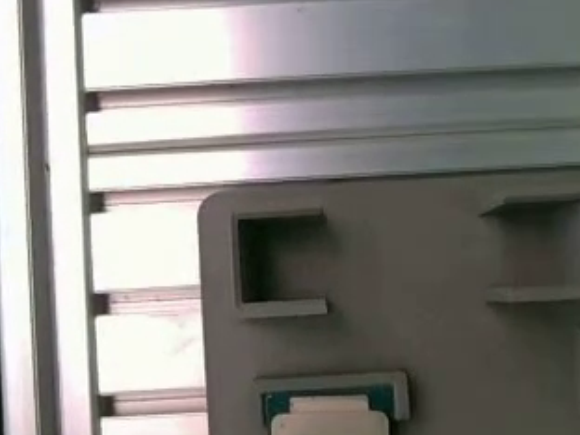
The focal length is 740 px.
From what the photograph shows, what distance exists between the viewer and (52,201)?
0.296 metres

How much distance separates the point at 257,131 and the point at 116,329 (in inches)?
3.78

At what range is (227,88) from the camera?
0.979 ft

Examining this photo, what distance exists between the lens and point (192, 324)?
0.951 ft

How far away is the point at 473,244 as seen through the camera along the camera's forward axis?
0.921 feet

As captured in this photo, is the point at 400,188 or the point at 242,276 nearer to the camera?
the point at 242,276

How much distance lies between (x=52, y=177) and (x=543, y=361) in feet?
0.670

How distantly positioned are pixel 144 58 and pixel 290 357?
13.1cm

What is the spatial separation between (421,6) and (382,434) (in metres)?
0.167

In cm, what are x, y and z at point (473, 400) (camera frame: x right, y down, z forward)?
(7.0, 7.0, 27.6)

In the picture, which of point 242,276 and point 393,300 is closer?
point 242,276

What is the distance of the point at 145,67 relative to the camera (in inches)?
11.76

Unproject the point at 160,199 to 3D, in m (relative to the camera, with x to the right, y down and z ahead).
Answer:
(-0.051, -0.007, 0.297)

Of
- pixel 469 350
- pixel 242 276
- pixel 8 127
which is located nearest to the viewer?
pixel 242 276

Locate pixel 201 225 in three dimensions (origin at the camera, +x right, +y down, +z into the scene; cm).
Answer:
(-3.4, 0.4, 28.8)

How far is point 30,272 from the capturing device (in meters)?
0.292

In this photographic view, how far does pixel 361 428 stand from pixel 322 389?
0.020m

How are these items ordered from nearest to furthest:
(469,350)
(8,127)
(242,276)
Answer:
(242,276) → (469,350) → (8,127)

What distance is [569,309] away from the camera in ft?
0.909

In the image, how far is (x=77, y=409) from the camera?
0.945 feet

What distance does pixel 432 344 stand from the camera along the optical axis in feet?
0.912
